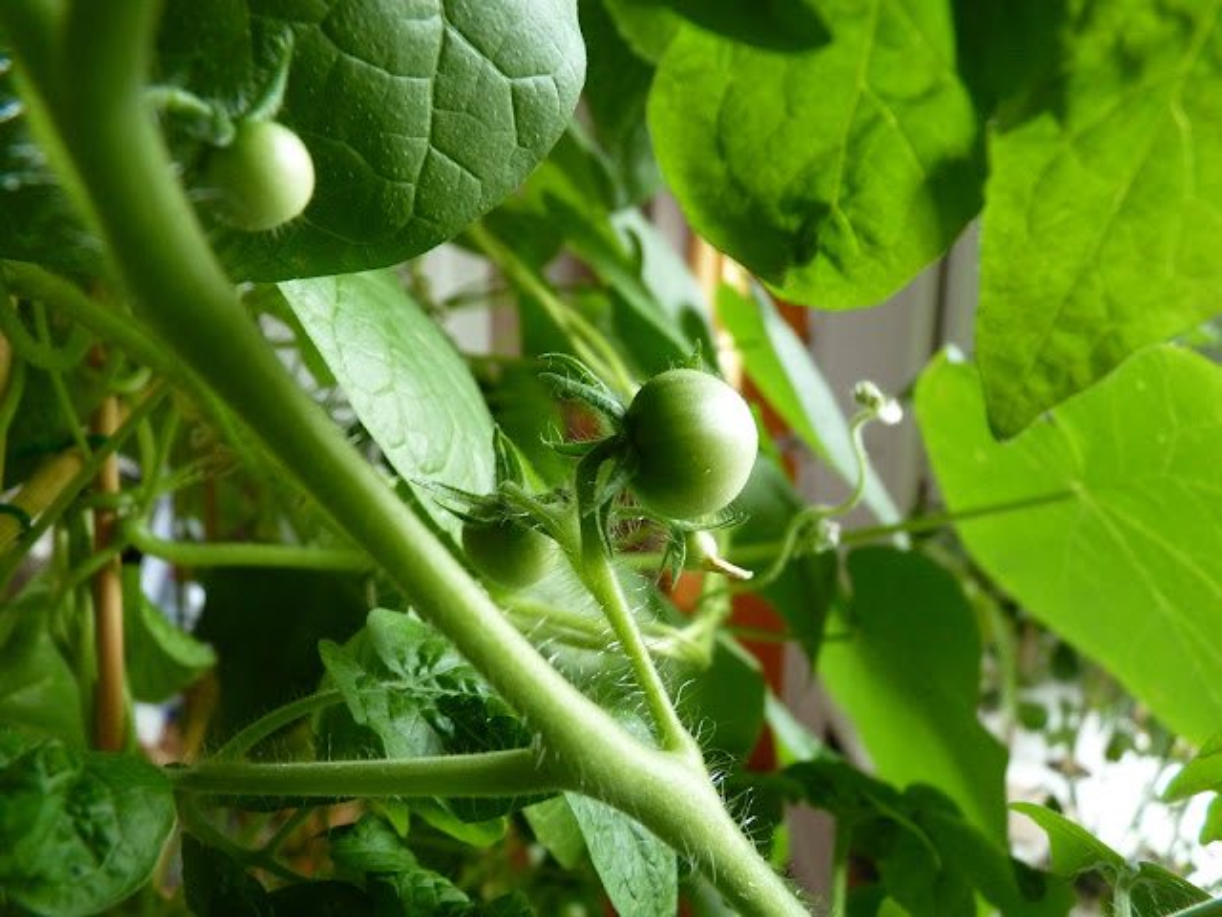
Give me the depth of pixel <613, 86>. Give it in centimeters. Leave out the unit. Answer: 31
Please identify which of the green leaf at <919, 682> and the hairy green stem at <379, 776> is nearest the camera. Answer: hairy green stem
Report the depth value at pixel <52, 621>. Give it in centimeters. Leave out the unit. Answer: 27
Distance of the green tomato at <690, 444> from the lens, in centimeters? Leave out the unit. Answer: 16
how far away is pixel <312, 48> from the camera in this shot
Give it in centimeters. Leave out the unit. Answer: 17
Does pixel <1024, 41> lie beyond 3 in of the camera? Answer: yes
